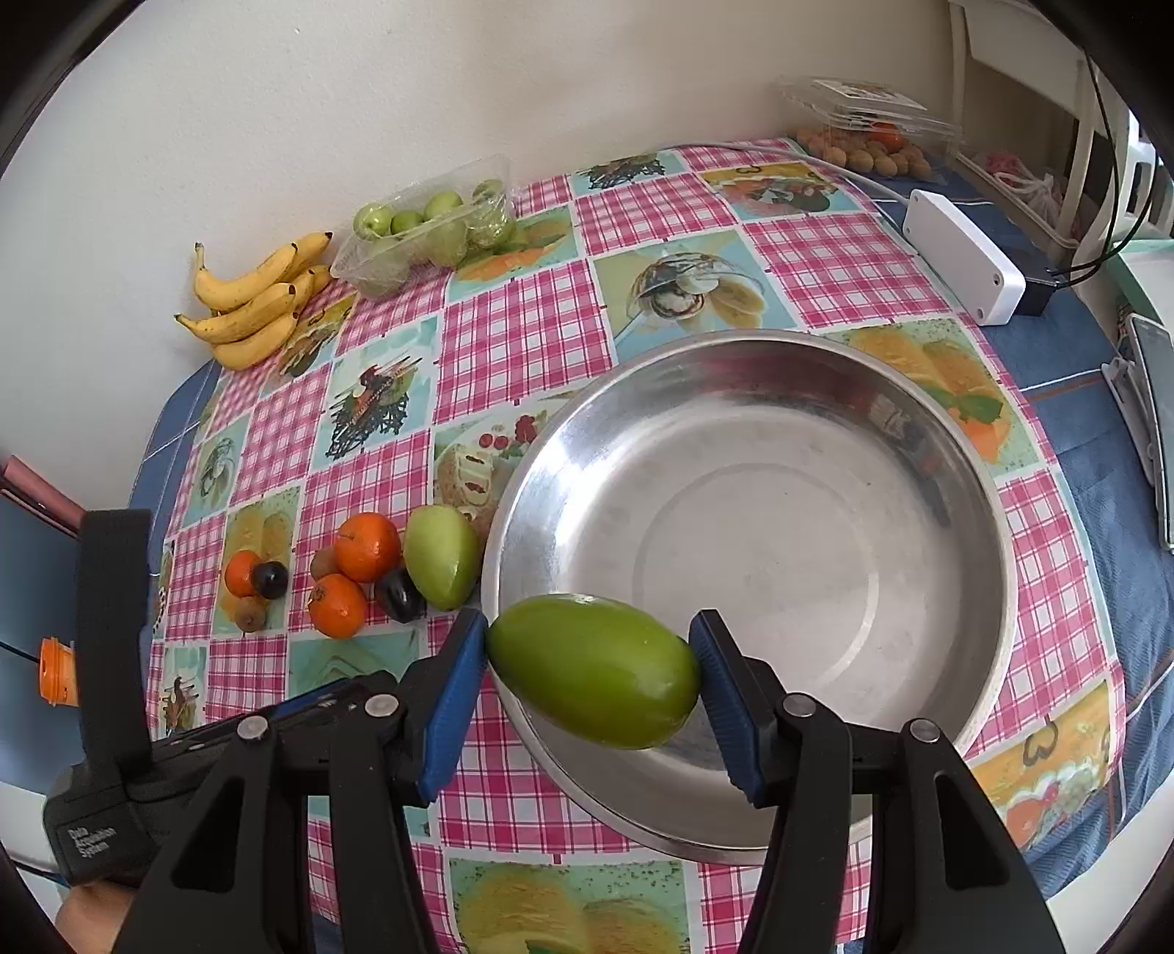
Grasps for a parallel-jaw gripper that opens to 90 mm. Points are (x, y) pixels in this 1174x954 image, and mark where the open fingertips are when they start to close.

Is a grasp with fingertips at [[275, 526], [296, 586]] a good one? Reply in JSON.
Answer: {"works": false, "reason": "slips"}

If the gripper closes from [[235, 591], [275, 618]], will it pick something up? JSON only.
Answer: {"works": true}

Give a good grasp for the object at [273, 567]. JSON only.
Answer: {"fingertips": [[246, 645], [271, 544]]}

